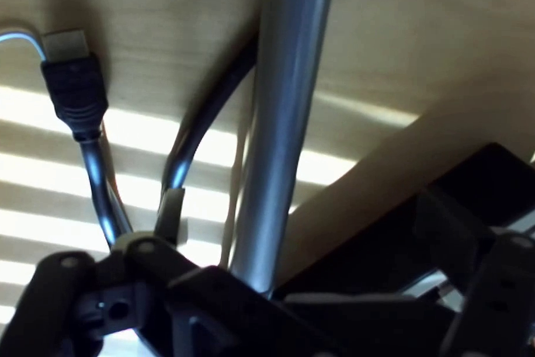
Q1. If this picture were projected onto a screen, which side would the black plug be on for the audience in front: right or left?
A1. Left.

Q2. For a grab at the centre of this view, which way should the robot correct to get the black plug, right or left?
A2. Left.

